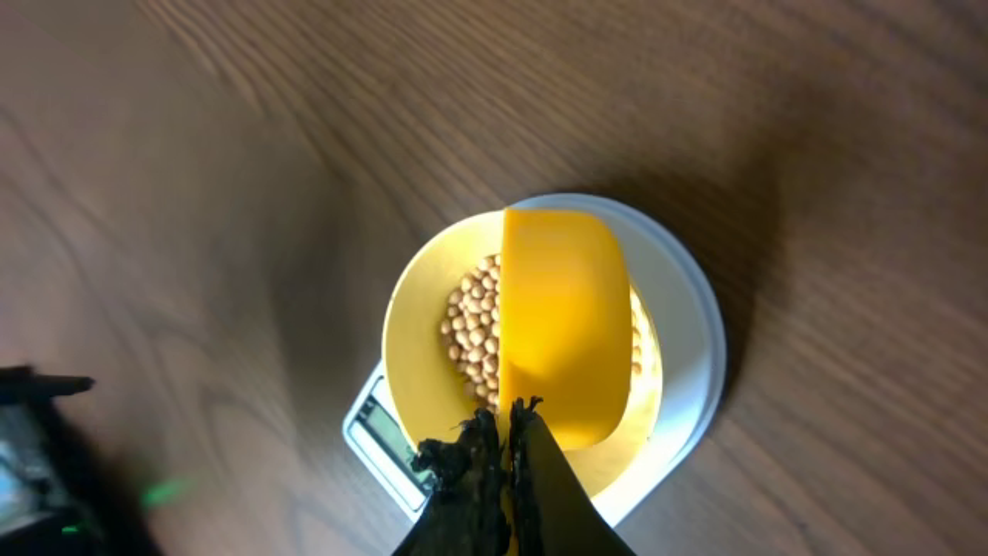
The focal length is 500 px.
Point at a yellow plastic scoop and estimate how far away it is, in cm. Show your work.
Position in the image: (564, 272)
Edge pixels: (502, 328), (630, 328)
Size in pixels = 630 - 502 = 128 px
True size ≈ 3.1 cm
Depth = focal length * true size / size in pixels = 500 * 3.1 / 128 = 12.1 cm
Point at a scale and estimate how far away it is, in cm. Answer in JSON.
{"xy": [664, 269], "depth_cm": 21.1}
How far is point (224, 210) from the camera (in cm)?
38.3
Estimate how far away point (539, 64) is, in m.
0.274
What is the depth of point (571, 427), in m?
0.113
